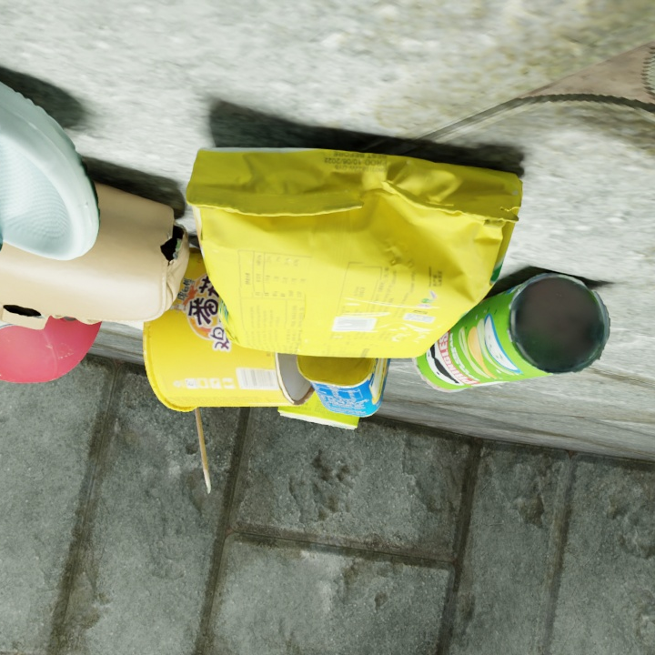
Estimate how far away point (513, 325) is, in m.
0.627
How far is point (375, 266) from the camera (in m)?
0.448
